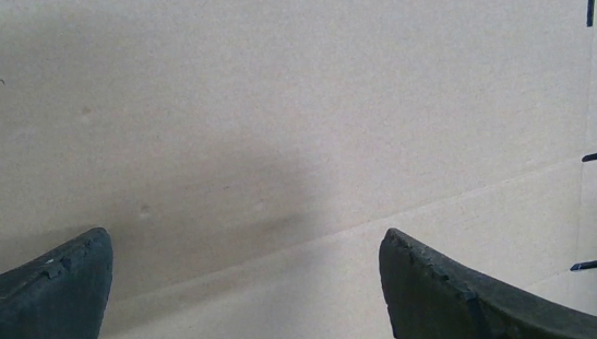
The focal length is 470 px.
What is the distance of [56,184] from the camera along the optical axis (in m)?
0.14

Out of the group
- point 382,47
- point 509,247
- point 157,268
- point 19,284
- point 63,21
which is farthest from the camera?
point 509,247

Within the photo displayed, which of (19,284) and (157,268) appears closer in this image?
(19,284)

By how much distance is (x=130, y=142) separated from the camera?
14.2cm

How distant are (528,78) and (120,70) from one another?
0.17 m

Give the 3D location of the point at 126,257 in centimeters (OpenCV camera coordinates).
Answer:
(-5.6, 2.9, 14.8)

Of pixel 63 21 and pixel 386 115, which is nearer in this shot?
pixel 63 21

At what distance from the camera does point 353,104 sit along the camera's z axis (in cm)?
17.7

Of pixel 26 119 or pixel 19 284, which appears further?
pixel 26 119

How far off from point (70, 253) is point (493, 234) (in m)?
0.18

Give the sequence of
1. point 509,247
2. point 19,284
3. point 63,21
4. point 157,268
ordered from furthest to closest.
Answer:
point 509,247 > point 157,268 > point 63,21 > point 19,284

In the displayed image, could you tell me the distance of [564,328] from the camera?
7.5 cm

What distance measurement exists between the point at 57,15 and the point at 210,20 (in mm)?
45

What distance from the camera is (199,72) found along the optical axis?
0.487 feet

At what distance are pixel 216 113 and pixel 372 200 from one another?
73 mm

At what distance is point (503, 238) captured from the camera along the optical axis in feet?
0.75

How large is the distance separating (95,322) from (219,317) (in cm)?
5.1

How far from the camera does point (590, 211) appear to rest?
255 mm

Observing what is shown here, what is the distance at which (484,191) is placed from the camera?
21.7 centimetres

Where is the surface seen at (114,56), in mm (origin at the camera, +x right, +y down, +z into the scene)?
(-55, -33, 136)

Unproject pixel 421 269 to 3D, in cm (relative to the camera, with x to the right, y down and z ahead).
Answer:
(2.9, 2.4, 11.6)

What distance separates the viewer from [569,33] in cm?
22.1

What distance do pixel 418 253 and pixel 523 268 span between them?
0.14 meters
